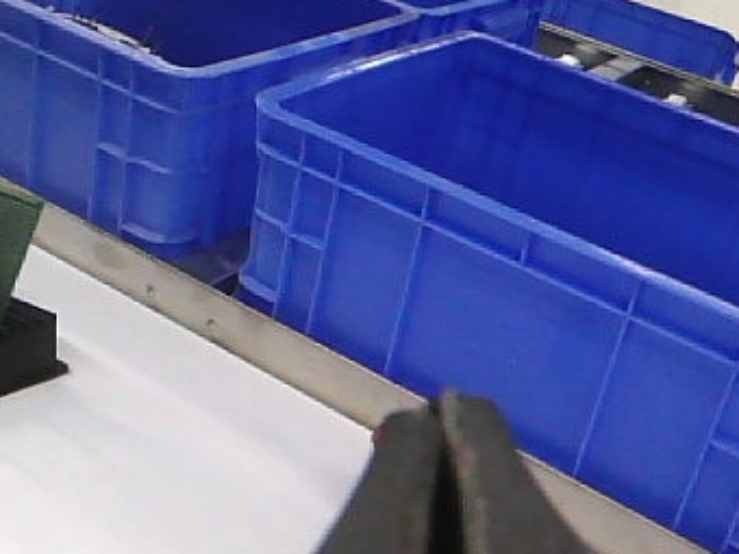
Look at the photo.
Where along the depth axis is the point at 481,407, counting from the camera?
approximately 11.3 cm
Does the point at 594,313 sit beyond the 44 cm mark from the camera?
yes
Camera distance of the point at 88,474?
approximately 59.6 cm
How far does the point at 453,348 lie from the point of view of this shot?
approximately 67.7 cm
